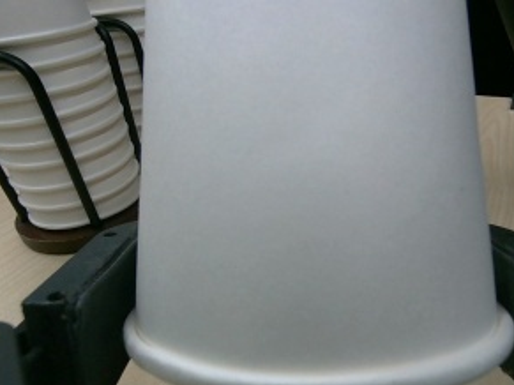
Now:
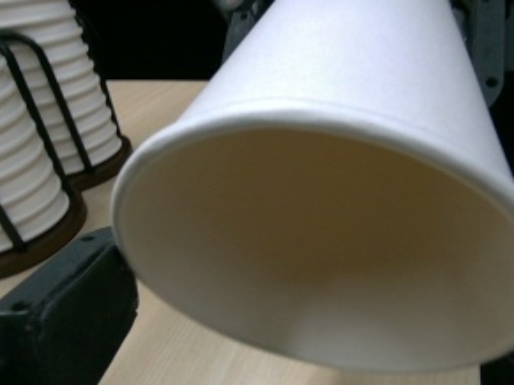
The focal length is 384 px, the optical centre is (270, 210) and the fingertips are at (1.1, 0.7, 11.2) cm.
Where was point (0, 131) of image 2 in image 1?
[92, 111]
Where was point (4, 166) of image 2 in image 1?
[91, 145]
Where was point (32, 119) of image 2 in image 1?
[121, 102]
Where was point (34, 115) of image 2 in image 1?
[123, 99]
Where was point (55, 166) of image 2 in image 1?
[135, 151]
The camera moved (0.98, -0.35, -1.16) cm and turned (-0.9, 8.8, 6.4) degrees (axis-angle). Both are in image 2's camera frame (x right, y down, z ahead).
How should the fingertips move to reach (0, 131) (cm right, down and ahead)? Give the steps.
In image 1: (92, 111)
Lens distortion: small
Corrected for the turn = (92, 111) rotated by (0.9, -8.8, -6.4) degrees = (2, 121)
Parallax in y = 121 - 131 = -10 px
Pixels from centre = 121 - 210 = -89 px
Depth = (focal length * move down - pixels from centre * move ahead) / parallax = (384 * (-0.35) - (-89) * (-1.16)) / (-10) = (-134.4 - 103.24) / (-10) = -237.64 / (-10) = 23.8 cm
Right of the camera ~ -16.9 cm
Down from the camera ~ -5.0 cm
Offset = (right, down, depth) - fingertips = (-16.9, -5.0, 23.8) - (1.1, 0.7, 11.2) = (-18.0, -5.7, 12.6) cm
Is that point where the fingertips would close? no
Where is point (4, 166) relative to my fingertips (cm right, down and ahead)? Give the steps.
In image 1: (91, 145)
Lens distortion: small
Corrected for the turn = (91, 145) rotated by (0.9, -8.8, -6.4) degrees = (5, 158)
Parallax in y = 158 - 166 = -8 px, too small to triangulate
Depth by eye ~ 23.3 cm
Right of the camera ~ -16.3 cm
Down from the camera ~ -2.7 cm
Offset = (right, down, depth) - fingertips = (-16.3, -2.7, 23.3) - (1.1, 0.7, 11.2) = (-17.4, -3.4, 12.1) cm
Is that point where the fingertips would close? no
